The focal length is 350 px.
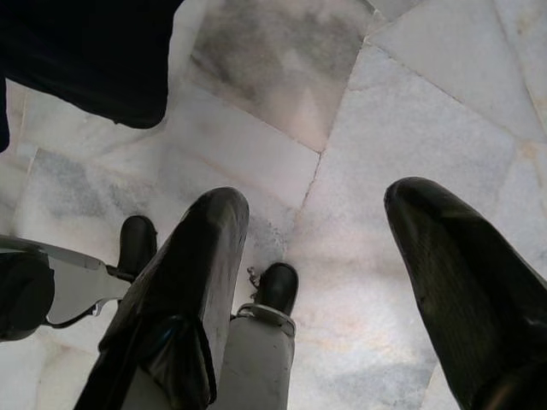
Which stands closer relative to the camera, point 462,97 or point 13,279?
point 13,279

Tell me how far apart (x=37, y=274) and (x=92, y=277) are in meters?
0.10

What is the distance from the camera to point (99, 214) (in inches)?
26.44

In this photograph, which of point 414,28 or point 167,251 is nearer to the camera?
point 167,251

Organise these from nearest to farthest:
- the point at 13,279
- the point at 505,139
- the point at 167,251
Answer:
the point at 167,251, the point at 13,279, the point at 505,139

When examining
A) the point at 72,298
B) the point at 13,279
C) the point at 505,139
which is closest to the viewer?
the point at 13,279

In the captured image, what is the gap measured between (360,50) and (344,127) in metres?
0.14

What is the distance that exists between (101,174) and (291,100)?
391 mm

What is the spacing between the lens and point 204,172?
0.66 m

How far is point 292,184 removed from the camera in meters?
0.65

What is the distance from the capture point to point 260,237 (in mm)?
652

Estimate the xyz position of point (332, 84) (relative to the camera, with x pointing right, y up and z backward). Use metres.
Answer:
(0.112, 0.215, -0.646)

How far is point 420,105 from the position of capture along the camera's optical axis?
2.090ft

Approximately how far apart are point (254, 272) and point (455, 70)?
52.3 centimetres

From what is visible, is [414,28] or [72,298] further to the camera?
[414,28]

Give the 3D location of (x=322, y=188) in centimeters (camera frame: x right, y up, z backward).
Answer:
(9.3, 2.2, -64.5)

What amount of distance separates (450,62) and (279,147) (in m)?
0.35

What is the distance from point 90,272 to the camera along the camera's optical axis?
437 mm

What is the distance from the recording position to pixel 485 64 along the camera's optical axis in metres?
0.63

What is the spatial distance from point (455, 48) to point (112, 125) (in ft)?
2.15

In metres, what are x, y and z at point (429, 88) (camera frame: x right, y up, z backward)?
(0.288, 0.205, -0.636)

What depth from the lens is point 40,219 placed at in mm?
681

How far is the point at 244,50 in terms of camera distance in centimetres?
65.6
